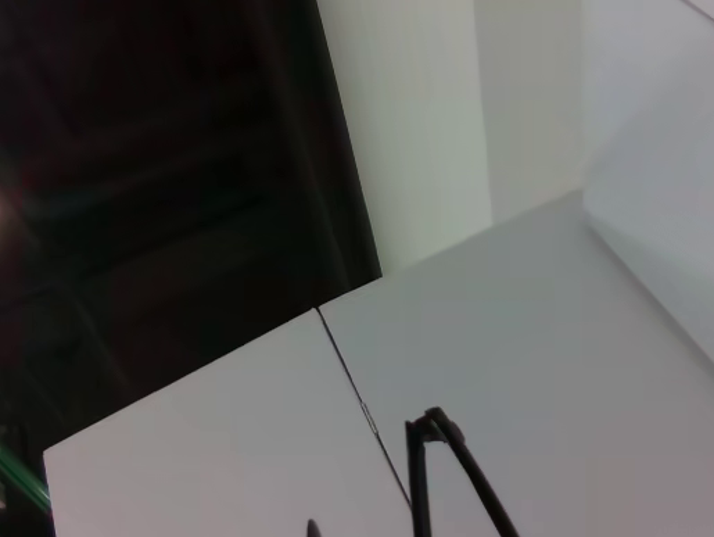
Need depth of point [377, 398] from the camera. Measure in inches.
Answer: 35.2 inches
How far does the camera sit from point [653, 322]? Measure in inches.
Answer: 33.3 inches
Range to point [359, 450]? Measure in inches.
Answer: 33.8 inches
point [74, 0] or point [581, 532] nearer to camera
Answer: Point [581, 532]
